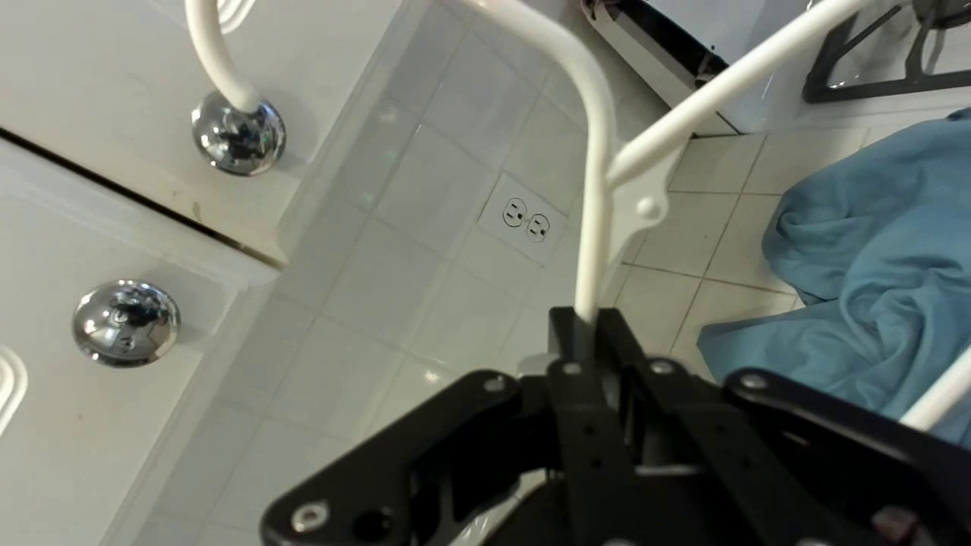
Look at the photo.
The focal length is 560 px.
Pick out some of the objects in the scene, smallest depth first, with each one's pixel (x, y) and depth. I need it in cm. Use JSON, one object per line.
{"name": "white cabinet", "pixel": [111, 88], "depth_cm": 19.2}
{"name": "white cabinet", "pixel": [87, 449], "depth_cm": 20.4}
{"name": "blue cloth", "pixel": [875, 243], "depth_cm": 45.4}
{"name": "white gas stove", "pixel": [894, 63], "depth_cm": 59.1}
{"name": "white electrical outlet", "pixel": [513, 213], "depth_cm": 63.9}

